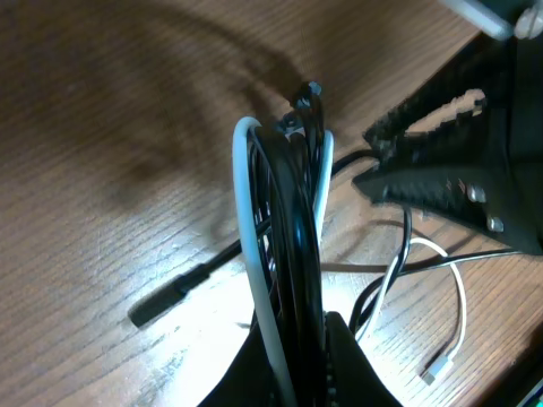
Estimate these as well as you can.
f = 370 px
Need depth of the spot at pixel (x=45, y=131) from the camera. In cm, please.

Depth: 17.2 cm.

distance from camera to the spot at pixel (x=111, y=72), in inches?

The spot at pixel (x=111, y=72) sits about 6.9 in away.

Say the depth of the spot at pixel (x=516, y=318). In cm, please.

Maybe 27.6 cm.

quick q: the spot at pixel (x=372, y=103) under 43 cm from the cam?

Yes.

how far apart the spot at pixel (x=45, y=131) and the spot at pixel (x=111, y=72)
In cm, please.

approx 3.9 cm

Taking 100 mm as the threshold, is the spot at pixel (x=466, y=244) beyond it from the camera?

Yes.

